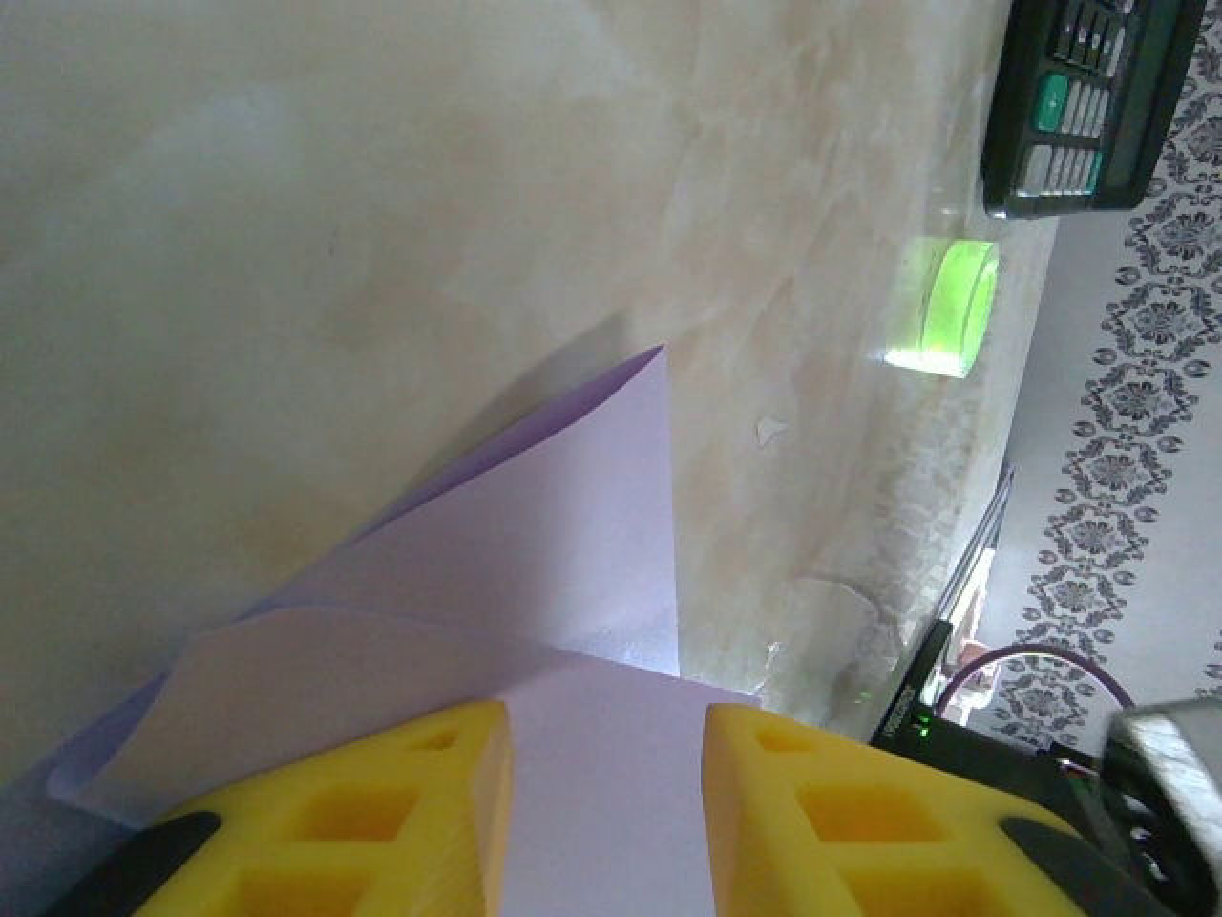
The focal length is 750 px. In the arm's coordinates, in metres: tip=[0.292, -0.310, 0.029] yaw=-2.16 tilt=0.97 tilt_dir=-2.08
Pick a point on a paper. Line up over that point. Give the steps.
Paper: at (554, 554)
Where the gripper would land: (536, 705)
Offset right in the image ≈ 0.011 m
Offset up in the image ≈ 0.017 m
Image right, in the arm's axes = (cos(yaw), sin(yaw)) = (cos(-2.16), sin(-2.16)) = (-0.556, -0.831)
Image up, in the arm's axes = (-sin(yaw), cos(yaw)) = (0.831, -0.556)
Move = offset right × image right + offset up × image up = 0.011 × (-0.556, -0.831) + 0.017 × (0.831, -0.556) = (0.008, -0.019) m
New position = tip + move = (0.292, -0.310) + (0.008, -0.019) = (0.300, -0.329) m
Distance to move = √(0.008² + (-0.019)²) = 0.021 m
Already lined up (within 0.02 m)? 0.021 ≥ 0.02, so no
